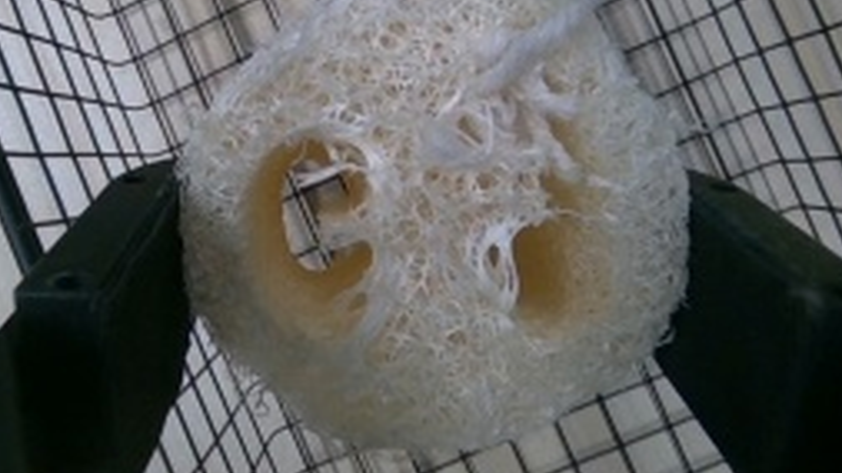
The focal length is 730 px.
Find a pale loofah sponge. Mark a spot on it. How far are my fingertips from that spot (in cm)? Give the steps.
Where the fingertips would meet: pixel (402, 195), depth ≈ 11.2 cm
Pale loofah sponge: pixel (434, 204), depth ≈ 7.3 cm
Forward = object depth - fingertip depth = 7.3 - 11.2 = -3.9 cm
Right of the fingertips ≈ 0.0 cm
Down from the fingertips ≈ -0.1 cm
Distance = √(forward² + right² + down²) = √((-3.9)² + 0.0² + (-0.1)²) = 3.9 cm
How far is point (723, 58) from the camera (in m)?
0.184
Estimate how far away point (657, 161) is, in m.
0.073
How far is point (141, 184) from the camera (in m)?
0.084
